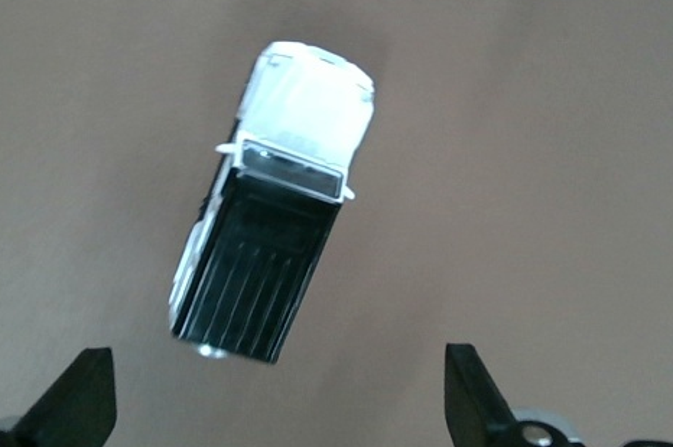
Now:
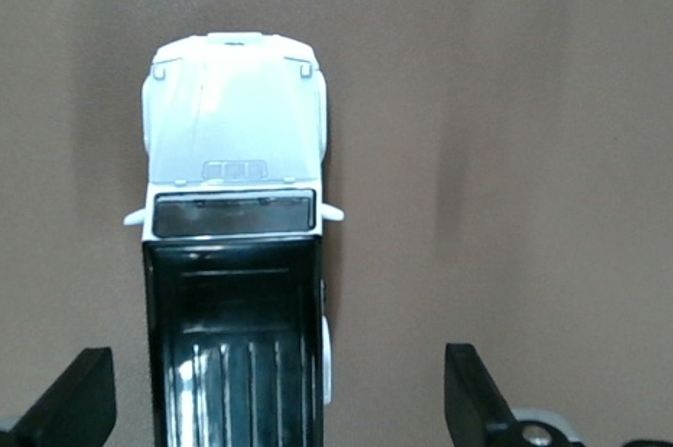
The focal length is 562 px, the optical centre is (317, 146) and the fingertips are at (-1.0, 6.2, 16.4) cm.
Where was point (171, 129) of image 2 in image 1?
[269, 100]
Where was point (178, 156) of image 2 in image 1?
[267, 120]
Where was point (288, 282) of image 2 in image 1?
[311, 224]
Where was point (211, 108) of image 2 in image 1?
[298, 97]
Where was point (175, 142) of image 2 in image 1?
[268, 110]
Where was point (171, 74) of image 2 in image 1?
[281, 65]
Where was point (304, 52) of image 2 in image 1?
[368, 84]
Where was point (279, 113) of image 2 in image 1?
[338, 113]
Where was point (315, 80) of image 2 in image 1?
[369, 105]
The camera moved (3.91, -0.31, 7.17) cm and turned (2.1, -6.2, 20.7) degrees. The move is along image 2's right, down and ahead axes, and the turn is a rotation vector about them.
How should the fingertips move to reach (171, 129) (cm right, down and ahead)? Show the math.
In image 1: (269, 100)
Lens distortion: small
Without the rotation = (269, 100) rotated by (-2.1, 6.2, -20.7) degrees = (319, 129)
Disparity in x = 319 - 171 = 148 px
Pixels from centre = 319 - 317 = 2 px
Depth = (focal length * move right - pixels from centre * move ahead) / disparity = (562 * 3.91 - 2 * 7.17) / 148 = (2197.42 - 14.34) / 148 = 2183.08 / 148 = 14.8 cm
Right of the camera = (x - centre x) * depth / focal length = (171 - 317) * 14.8 / 562 = -3.8 cm
Down from the camera = (y - centre y) * depth / focal length = (129 - 146) * 14.8 / 562 = -0.4 cm
Offset = (right, down, depth) - fingertips = (-3.8, -0.4, 14.8) - (-1.0, 6.2, 16.4) = (-2.8, -6.6, -1.6) cm
Would closing now pinch that exact spot? no
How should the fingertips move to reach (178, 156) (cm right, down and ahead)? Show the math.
In image 1: (267, 120)
Lens distortion: small
Without the rotation = (267, 120) rotated by (-2.1, 6.2, -20.7) degrees = (324, 149)
Disparity in x = 324 - 178 = 146 px
Pixels from centre = 324 - 317 = 7 px
Depth = (focal length * move right - pixels from centre * move ahead) / disparity = (562 * 3.91 - 7 * 7.17) / 146 = (2197.42 - 50.19) / 146 = 2147.23 / 146 = 14.7 cm
Right of the camera = (x - centre x) * depth / focal length = (178 - 317) * 14.7 / 562 = -3.6 cm
Down from the camera = (y - centre y) * depth / focal length = (156 - 146) * 14.7 / 562 = 0.3 cm
Offset = (right, down, depth) - fingertips = (-3.6, 0.3, 14.7) - (-1.0, 6.2, 16.4) = (-2.6, -5.9, -1.7) cm
Would closing now pinch that exact spot? no
